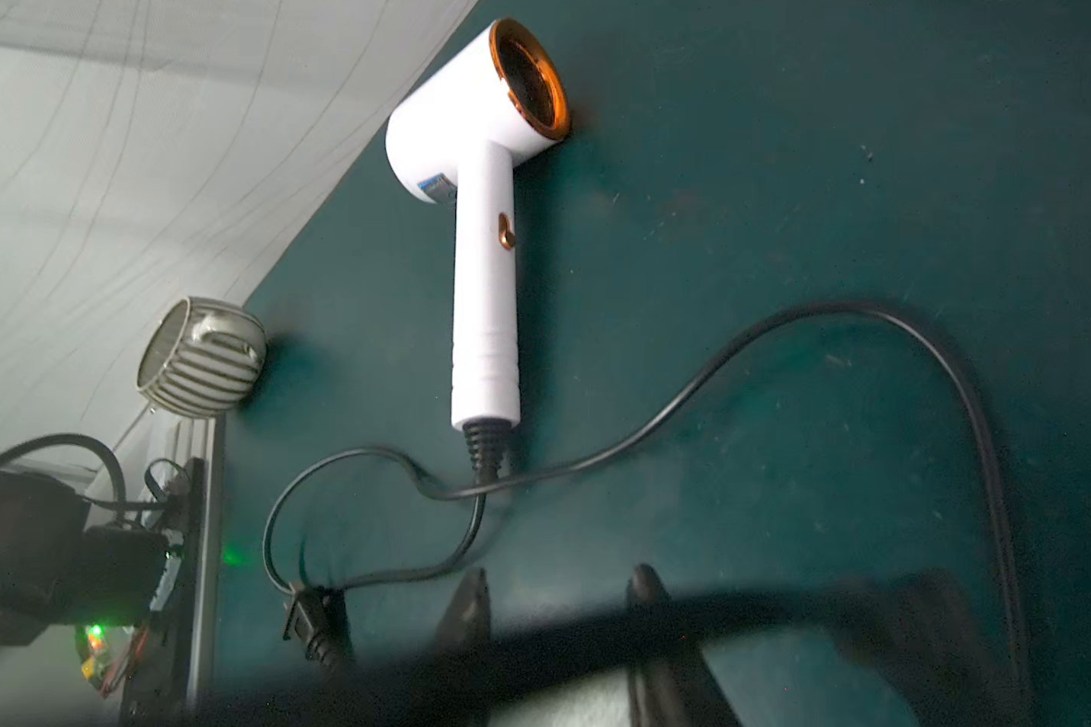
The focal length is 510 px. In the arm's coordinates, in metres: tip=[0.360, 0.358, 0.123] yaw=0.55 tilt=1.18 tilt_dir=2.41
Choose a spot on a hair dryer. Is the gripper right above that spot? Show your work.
Hair dryer: pixel (483, 115)
Going straight down, the gripper lands at: (746, 645)
Error right in the picture: about -0.085 m
Error up in the picture: about 0.257 m
Picture right, in the arm's axes = (cos(yaw), sin(yaw)) = (cos(0.55), sin(0.55)) = (0.853, 0.523)
Picture up, in the arm's axes = (-sin(yaw), cos(yaw)) = (-0.523, 0.853)
Move = error right * picture right + error up * picture up = -0.085 * (0.853, 0.523) + 0.257 * (-0.523, 0.853) = (-0.207, 0.175) m
Goal = tip + move = (0.360, 0.358) + (-0.207, 0.175) = (0.153, 0.533) m
Length of the move = sqrt((-0.207)^2 + 0.175^2) = 0.271 m
Lined up (within 0.02 m)? 0.271 >= 0.02, so no
